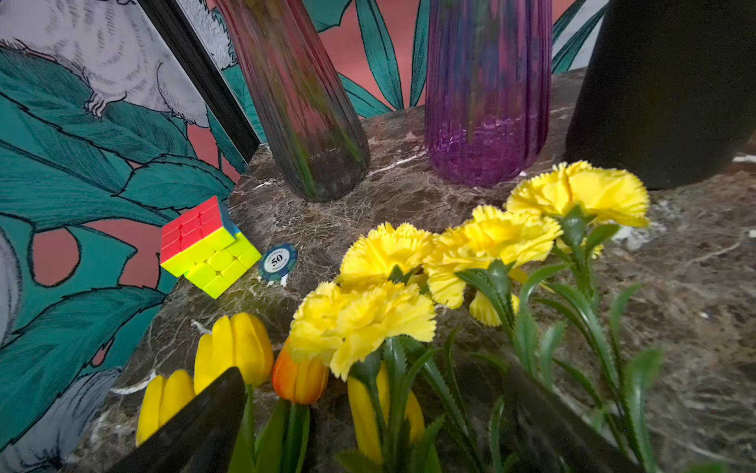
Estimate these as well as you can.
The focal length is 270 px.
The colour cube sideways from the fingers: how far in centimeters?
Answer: 13.6 centimeters to the left
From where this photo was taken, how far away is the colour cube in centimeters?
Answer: 22.2 centimeters
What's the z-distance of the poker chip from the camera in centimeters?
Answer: 25.1 centimeters
